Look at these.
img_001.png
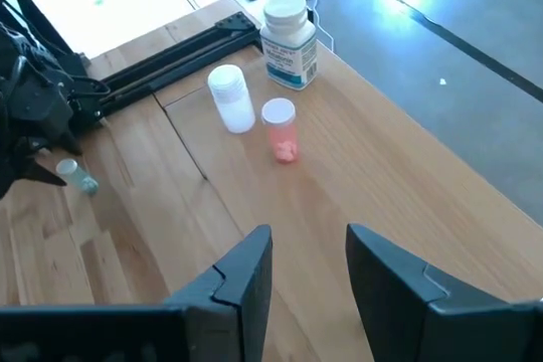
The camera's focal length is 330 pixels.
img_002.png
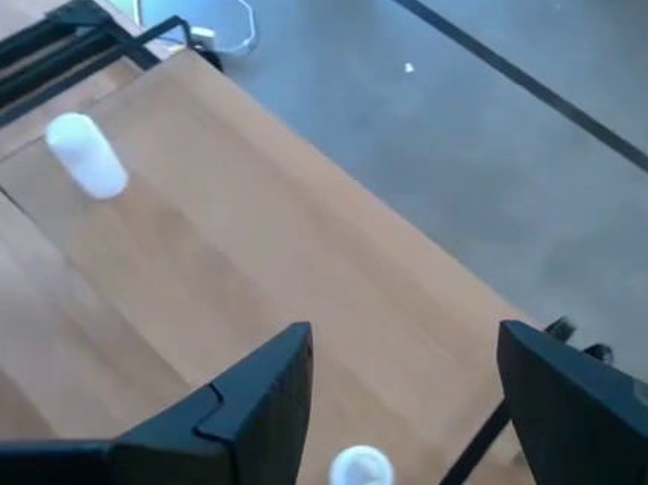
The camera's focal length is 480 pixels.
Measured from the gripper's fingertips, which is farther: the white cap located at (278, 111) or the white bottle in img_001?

white bottle

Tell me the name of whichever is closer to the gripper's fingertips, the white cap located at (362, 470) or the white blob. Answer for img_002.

white cap

